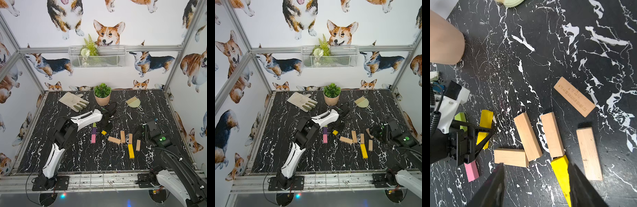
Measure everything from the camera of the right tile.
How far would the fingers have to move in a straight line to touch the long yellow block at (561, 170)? 14.5 centimeters
